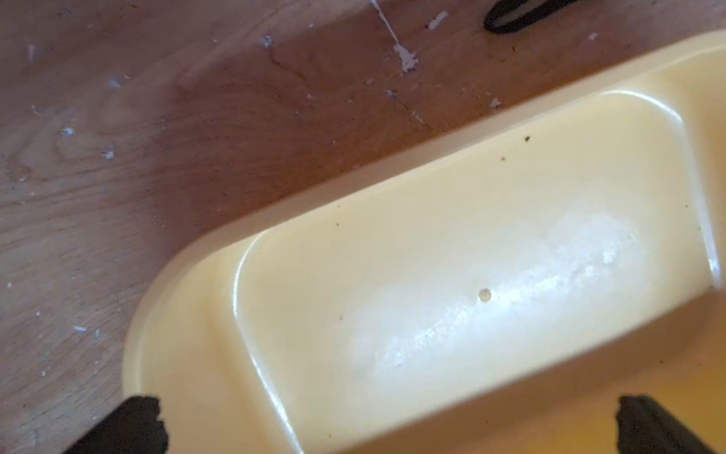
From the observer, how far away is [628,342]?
0.226 metres

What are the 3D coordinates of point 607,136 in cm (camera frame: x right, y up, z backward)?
(10.8, 3.8, -19.9)

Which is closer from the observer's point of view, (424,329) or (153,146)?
(153,146)

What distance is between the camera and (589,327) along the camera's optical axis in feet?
0.732

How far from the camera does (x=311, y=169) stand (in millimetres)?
200

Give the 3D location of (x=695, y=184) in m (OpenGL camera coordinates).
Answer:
(0.152, 0.019, -0.206)

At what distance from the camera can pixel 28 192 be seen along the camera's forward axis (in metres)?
0.199

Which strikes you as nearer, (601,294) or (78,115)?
(78,115)

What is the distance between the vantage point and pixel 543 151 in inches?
7.85

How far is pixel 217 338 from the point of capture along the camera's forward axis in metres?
0.212

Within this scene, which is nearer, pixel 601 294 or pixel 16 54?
pixel 16 54

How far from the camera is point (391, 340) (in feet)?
0.725

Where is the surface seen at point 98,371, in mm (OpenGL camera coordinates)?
(-118, -58, -222)

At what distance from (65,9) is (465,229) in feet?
0.609

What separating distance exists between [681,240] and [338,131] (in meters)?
0.165

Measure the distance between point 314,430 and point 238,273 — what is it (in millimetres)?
79

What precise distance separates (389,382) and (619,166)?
139 mm

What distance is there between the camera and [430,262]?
0.211m

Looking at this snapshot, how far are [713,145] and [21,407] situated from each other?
1.072ft

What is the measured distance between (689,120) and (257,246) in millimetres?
199

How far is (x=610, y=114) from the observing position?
0.644 ft
